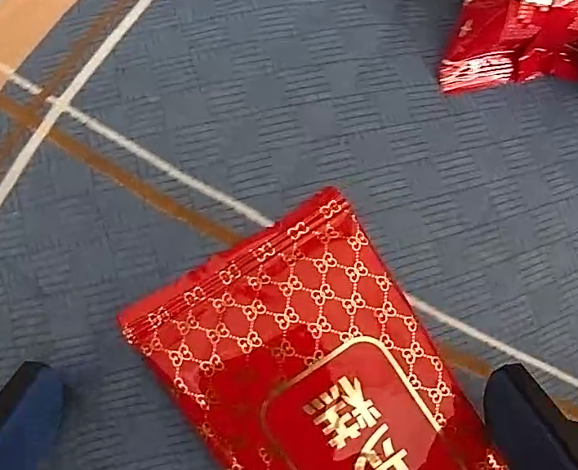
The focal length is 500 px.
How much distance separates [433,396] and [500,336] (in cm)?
2.7

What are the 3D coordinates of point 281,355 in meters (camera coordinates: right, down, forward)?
(-0.002, 0.026, 0.106)

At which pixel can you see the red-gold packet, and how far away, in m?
[330, 415], 0.103 m

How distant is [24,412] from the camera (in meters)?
0.082

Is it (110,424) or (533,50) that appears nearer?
(110,424)

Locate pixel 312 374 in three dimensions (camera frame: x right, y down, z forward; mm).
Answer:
(5, 30, 105)

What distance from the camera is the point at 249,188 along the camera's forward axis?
0.119 metres

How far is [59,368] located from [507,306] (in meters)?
0.111

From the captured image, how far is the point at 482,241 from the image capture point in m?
0.123

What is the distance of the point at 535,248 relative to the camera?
125 millimetres

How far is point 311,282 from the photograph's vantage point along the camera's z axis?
0.111m

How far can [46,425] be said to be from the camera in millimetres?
91

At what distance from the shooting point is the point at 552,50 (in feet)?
0.420

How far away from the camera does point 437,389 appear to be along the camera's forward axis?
106mm

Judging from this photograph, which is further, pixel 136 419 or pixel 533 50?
pixel 533 50

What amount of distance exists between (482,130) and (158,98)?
0.088 meters

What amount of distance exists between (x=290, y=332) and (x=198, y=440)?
32 mm

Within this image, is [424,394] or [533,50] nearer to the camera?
[424,394]
